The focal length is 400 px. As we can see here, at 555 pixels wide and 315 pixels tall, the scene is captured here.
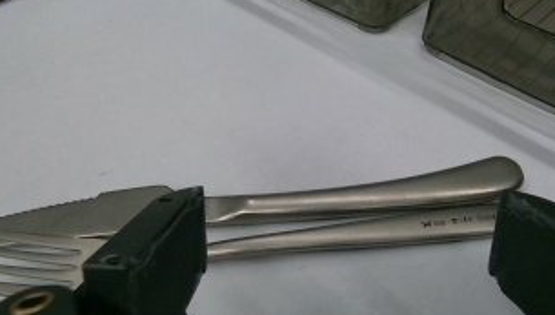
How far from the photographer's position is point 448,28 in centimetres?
18.6

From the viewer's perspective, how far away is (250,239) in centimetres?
13.6

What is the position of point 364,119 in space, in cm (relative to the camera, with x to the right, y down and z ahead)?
(4.0, -1.7, 17.6)

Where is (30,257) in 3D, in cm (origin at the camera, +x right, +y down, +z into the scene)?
(-8.7, 3.6, 14.4)

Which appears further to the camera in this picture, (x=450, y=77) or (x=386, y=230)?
(x=450, y=77)

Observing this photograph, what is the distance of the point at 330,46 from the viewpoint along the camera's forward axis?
0.702 ft

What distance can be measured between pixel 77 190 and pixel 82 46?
105 millimetres

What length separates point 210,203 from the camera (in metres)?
0.150

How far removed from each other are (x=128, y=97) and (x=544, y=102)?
0.194 metres

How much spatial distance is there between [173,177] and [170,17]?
0.407 feet

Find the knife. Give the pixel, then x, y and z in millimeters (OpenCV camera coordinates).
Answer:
(361, 197), at (31, 15, 145)

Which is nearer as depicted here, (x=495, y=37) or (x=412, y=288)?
(x=412, y=288)

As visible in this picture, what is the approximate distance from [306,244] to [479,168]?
75 millimetres

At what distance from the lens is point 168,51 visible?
222mm

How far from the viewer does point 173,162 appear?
0.554 ft

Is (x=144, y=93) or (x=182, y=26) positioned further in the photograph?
(x=182, y=26)

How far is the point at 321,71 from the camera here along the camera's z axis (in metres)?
0.200

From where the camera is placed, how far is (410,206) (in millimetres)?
142
